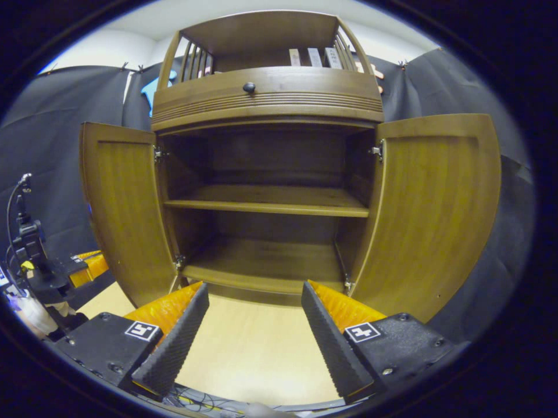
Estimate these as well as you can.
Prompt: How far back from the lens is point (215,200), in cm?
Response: 45.9cm or so.

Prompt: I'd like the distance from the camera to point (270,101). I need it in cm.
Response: Point (270,101) sits about 32.2cm away.

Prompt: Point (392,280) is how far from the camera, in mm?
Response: About 269mm from the camera.

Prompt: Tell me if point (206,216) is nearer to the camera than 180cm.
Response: yes

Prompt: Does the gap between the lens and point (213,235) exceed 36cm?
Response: yes

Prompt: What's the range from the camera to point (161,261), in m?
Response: Around 0.428m.

